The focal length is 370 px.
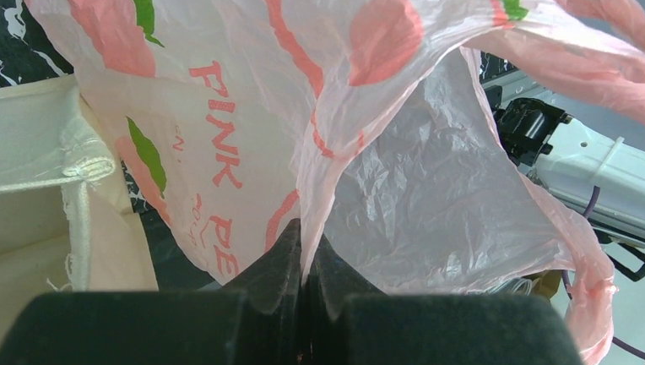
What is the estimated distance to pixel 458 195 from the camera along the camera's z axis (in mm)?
326

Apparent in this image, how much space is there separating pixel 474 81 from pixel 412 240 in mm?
144

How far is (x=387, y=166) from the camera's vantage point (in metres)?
0.347

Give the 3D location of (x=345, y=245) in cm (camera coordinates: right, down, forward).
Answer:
(2.1, 5.8, 33.6)

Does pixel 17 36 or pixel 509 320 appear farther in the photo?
pixel 17 36

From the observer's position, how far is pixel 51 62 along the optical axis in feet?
0.913

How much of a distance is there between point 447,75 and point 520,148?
0.251 m

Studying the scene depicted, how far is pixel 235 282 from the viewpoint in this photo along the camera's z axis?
84 mm

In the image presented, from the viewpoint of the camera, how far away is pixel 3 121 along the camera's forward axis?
0.659 ft

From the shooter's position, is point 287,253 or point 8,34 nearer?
point 287,253

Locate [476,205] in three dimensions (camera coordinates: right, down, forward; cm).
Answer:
(13.3, 2.0, 31.9)

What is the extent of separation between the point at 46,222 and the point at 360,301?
1.240 feet

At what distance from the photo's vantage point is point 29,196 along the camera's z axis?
0.296 metres

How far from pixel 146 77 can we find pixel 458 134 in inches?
9.86

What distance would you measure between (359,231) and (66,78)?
0.913 ft

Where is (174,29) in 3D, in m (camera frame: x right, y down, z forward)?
(-0.078, -0.080, 0.189)

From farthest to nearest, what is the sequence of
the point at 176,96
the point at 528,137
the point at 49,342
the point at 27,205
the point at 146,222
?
the point at 528,137 → the point at 146,222 → the point at 27,205 → the point at 176,96 → the point at 49,342

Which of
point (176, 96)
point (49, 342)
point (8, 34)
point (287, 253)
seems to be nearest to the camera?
point (49, 342)

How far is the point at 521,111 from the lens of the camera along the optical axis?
503 millimetres

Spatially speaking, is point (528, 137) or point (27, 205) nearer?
point (27, 205)

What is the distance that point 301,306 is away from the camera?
0.289ft

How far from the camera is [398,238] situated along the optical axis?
1.090ft
